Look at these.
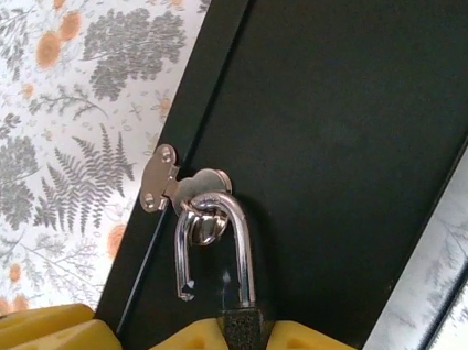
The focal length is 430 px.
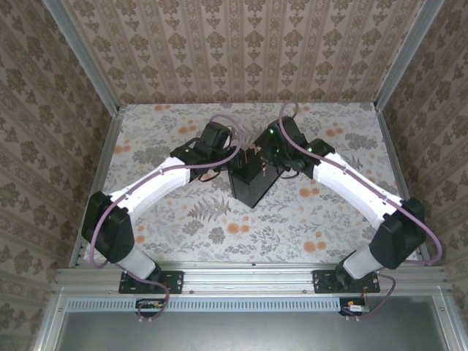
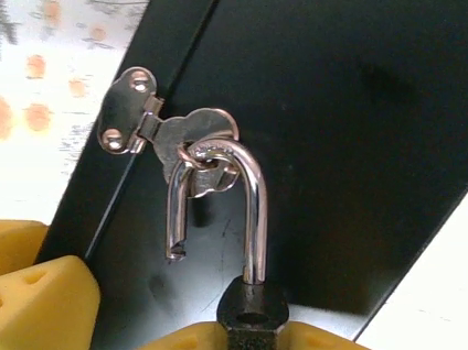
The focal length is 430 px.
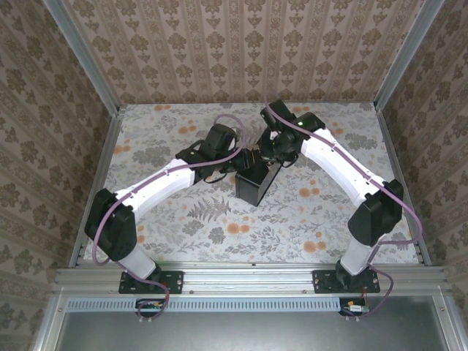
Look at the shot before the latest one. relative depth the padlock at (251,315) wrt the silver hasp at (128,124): -3 centimetres
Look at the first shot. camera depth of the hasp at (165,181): 14 centimetres
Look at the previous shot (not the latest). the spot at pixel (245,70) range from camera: 11 centimetres
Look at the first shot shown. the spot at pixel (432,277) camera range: 26 centimetres
